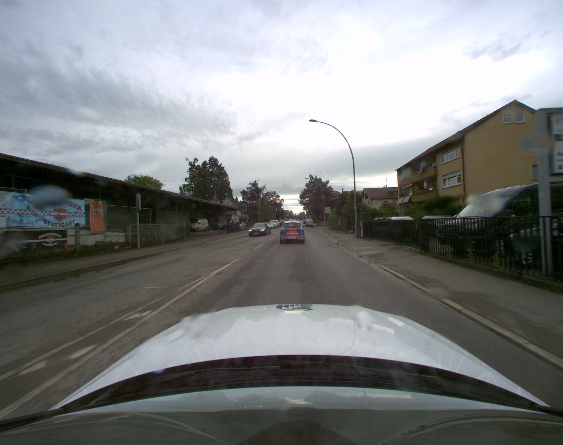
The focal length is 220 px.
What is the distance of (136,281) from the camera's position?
6185 mm

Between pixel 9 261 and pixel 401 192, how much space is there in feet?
130

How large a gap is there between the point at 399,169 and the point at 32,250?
39.9m

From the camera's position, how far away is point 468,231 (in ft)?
19.9

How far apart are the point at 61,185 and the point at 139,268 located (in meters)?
12.2

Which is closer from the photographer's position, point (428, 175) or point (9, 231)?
point (9, 231)

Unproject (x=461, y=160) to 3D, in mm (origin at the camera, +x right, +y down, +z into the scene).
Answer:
(18445, -6314, 21853)

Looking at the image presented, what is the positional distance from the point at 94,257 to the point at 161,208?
15.6 metres

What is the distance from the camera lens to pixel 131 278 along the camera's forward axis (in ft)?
22.0

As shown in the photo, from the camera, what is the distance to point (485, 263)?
5500 mm

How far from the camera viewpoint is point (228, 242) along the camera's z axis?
18144mm

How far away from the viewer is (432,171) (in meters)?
26.1

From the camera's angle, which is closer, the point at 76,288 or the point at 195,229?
the point at 76,288

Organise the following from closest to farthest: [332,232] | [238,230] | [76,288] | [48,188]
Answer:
[76,288] → [48,188] → [332,232] → [238,230]

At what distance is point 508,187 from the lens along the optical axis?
24.7 ft

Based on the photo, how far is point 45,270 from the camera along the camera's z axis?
800 centimetres

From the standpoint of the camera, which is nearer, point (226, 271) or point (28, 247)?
point (226, 271)

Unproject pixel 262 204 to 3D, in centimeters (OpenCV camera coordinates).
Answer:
(-521, -501, 6308)

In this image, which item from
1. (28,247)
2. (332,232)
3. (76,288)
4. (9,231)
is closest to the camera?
(76,288)

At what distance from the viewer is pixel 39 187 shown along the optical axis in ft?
45.3

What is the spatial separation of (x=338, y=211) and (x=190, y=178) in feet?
171

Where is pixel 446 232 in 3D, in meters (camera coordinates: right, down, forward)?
(5.33, 0.32, 6.90)

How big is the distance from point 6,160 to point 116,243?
5914mm
